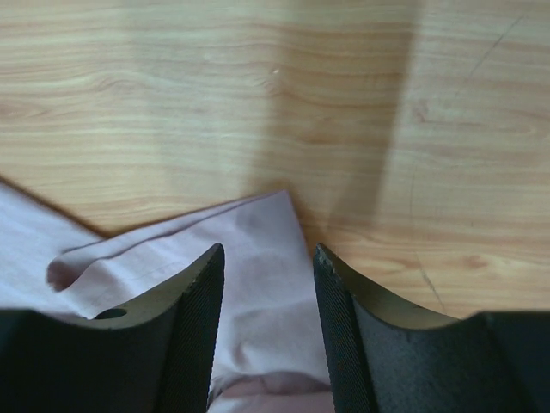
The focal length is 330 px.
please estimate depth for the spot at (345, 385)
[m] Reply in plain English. The range from the camera to the spot at (345, 385) is 0.09 meters.
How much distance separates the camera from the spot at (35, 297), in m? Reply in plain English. From the lens, the spot at (35, 297) is about 0.24 meters away.
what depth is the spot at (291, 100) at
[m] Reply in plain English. The spot at (291, 100) is at a depth of 0.12 meters.
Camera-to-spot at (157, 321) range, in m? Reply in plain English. The camera is separated from the spot at (157, 321) by 0.07 meters.
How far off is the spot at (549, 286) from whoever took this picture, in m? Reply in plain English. Along the camera's viewing axis, the spot at (549, 286) is 0.16 meters out.
